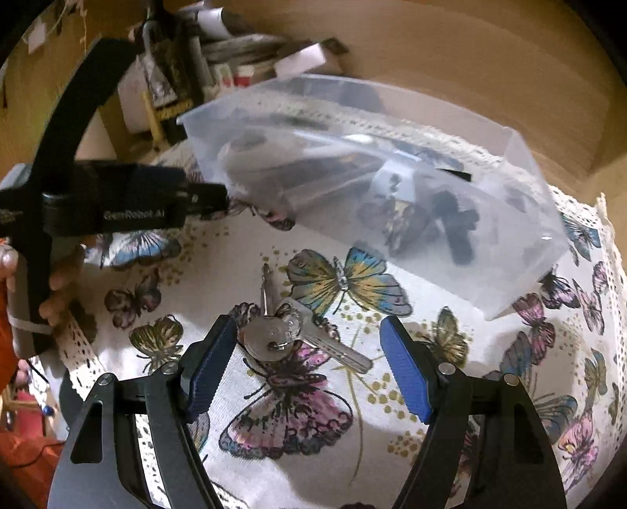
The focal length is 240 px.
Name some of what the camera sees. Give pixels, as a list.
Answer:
- bin (521,243)

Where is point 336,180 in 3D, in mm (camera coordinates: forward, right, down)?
(121, 15, -42)

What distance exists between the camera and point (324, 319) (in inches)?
5.08

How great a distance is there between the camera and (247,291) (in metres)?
0.14

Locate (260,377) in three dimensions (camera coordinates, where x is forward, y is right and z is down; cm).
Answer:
(11.0, -2.4, 5.9)

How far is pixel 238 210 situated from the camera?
0.18 metres

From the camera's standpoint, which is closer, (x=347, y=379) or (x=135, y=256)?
(x=347, y=379)

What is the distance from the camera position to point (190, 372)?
0.07 meters

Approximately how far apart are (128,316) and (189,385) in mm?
106

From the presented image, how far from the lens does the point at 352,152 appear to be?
101 mm

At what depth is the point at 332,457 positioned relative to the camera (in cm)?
8.4

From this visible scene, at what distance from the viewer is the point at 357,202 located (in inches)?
4.95

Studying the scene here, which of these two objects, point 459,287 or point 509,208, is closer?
point 509,208

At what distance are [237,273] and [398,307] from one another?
0.10 m

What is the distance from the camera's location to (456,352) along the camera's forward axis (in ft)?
0.36

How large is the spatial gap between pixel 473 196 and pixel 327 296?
94 millimetres

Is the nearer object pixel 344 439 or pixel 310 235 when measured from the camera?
pixel 344 439

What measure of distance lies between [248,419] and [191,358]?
1.90 inches
